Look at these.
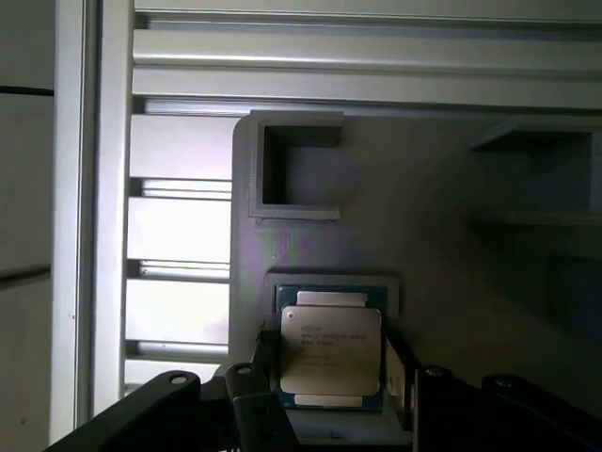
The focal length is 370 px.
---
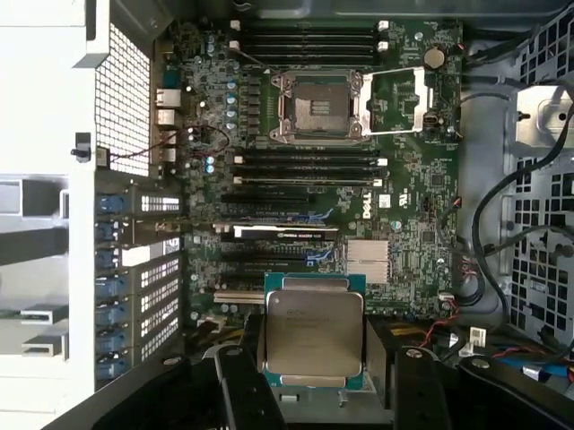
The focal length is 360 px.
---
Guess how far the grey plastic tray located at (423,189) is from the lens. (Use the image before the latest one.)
Depth: 16.8 centimeters.

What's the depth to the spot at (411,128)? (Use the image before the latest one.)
Around 16.8 centimeters.

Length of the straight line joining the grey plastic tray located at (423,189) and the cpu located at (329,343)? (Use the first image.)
About 8.0 centimeters, straight-line.

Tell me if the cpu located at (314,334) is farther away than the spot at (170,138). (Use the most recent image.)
No

